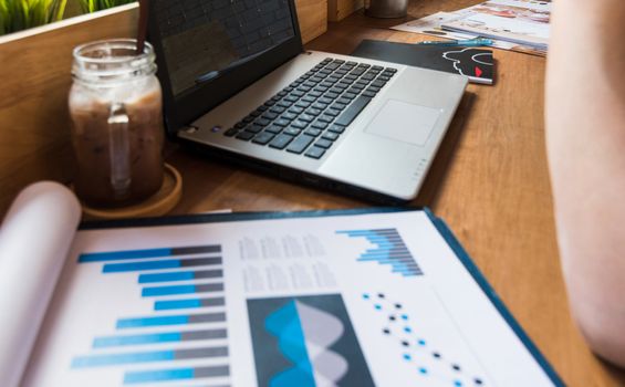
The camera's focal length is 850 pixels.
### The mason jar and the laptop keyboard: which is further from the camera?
The laptop keyboard.

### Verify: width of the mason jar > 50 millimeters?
Yes.

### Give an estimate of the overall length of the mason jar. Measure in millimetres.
~140 millimeters.

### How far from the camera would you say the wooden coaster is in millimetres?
~750 millimeters.

